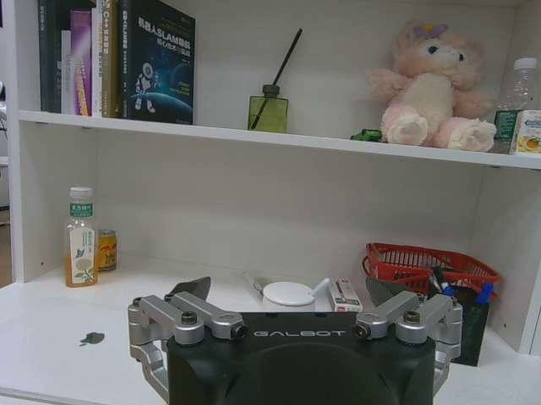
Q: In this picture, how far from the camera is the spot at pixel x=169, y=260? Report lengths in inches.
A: 33.5in
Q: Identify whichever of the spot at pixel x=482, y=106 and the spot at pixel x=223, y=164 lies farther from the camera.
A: the spot at pixel x=223, y=164
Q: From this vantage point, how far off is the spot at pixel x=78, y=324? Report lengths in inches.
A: 20.1in
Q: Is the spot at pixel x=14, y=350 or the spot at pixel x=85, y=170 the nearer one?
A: the spot at pixel x=14, y=350
